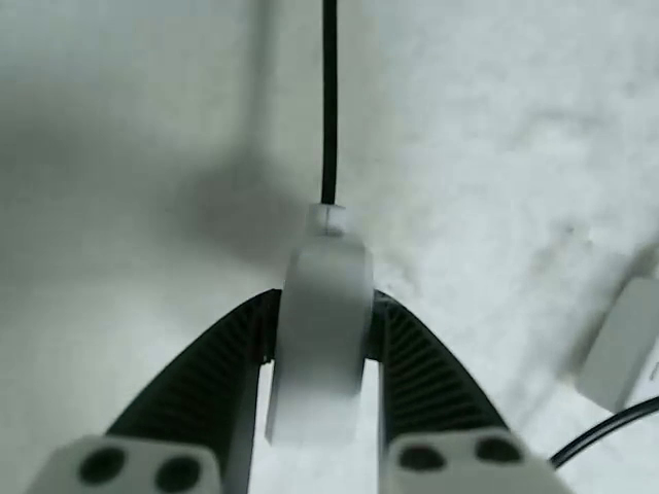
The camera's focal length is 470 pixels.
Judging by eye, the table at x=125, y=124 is 4.7 inches from the camera.
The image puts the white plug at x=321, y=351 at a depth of 4.3 inches.
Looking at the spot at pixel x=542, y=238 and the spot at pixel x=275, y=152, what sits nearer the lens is the spot at pixel x=275, y=152.
